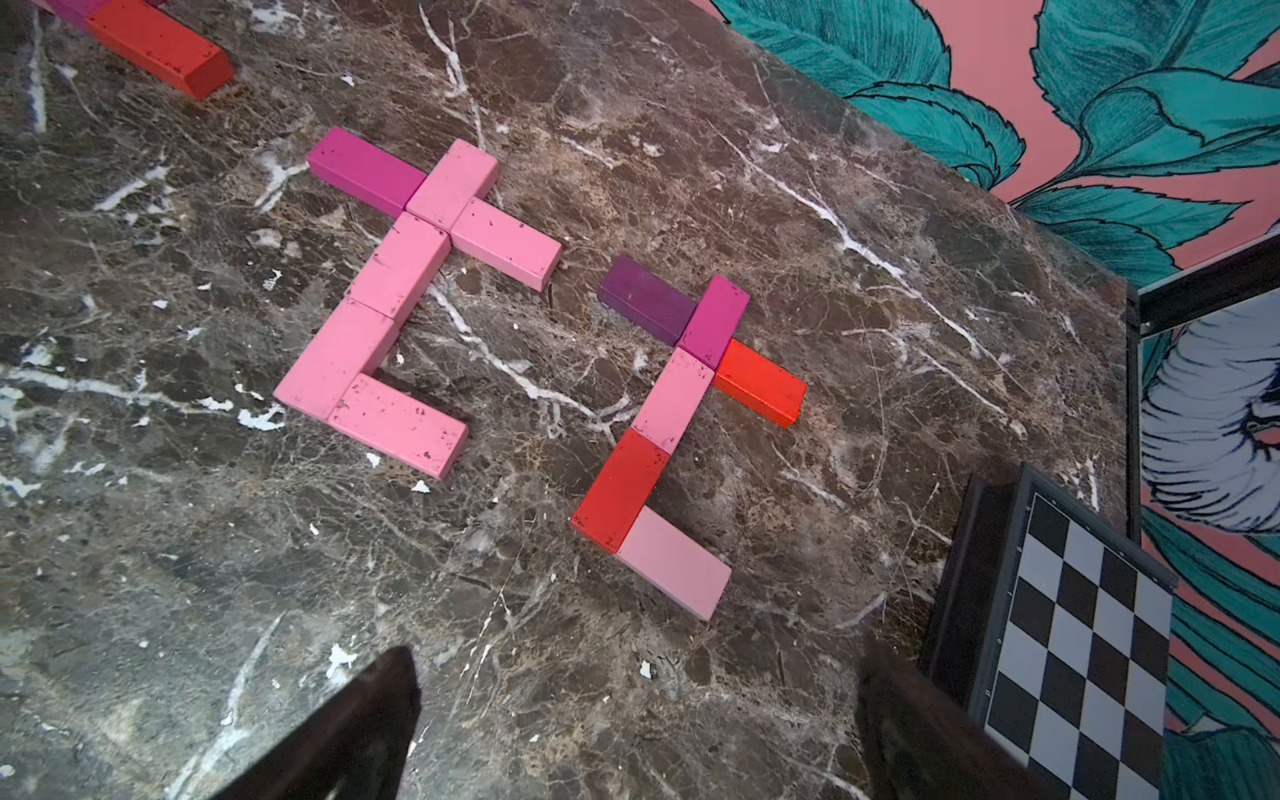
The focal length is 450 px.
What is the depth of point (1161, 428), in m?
0.437
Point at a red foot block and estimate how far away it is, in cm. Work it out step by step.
Pixel: (615, 498)
Edge pixels: (592, 538), (650, 442)
Apparent span = √((650 − 592)² + (538 − 442)²) = 112 px
Real span ≈ 5.9 cm
Depth = focal length × real span / apparent span = 450 × 5.9 / 112 = 23.7 cm
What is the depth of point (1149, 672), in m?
0.273
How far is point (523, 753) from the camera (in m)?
0.217
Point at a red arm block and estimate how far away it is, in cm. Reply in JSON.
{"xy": [149, 37], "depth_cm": 25.8}
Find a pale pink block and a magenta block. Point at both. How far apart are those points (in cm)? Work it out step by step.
Pale pink block: pixel (669, 559), depth ≈ 24.6 cm
Magenta block: pixel (357, 168), depth ≈ 26.7 cm
Gap in the image plane ≈ 27.9 cm
Depth gap = 26.7 − 24.6 = 2.1 cm
Straight-line distance = √(gap in the image plane² + depth gap²) = √(27.9² + 2.1²) = 28.0 cm
